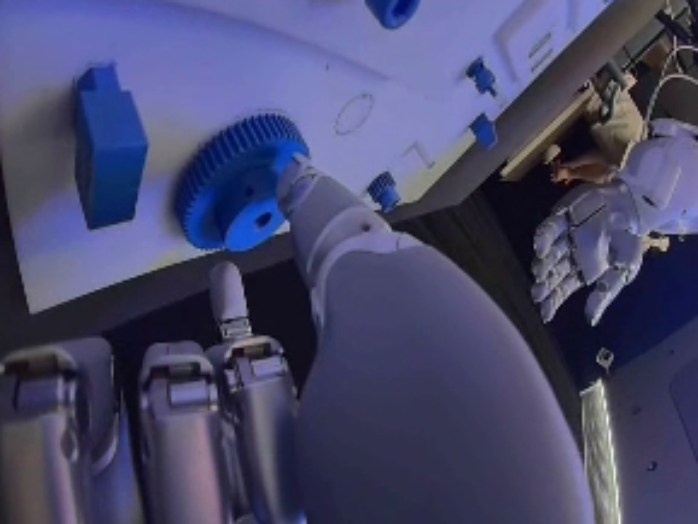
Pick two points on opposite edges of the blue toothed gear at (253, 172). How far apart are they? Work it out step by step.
Real span: about 5.5 cm
Endpoints: (188, 239), (295, 131)
Span in the image = sqrt((295 - 188)^2 + (239 - 131)^2) = 152 px
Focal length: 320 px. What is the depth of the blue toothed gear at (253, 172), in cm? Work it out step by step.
Depth = focal length * real span / span in the image = 320 * 5.5 / 152 = 11.6 cm
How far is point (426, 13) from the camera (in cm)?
10.8
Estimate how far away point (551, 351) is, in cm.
217.8
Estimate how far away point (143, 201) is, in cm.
11.0
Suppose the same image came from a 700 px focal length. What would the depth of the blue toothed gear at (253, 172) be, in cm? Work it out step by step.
Depth = focal length * real span / span in the image = 700 * 5.5 / 152 = 25.3 cm
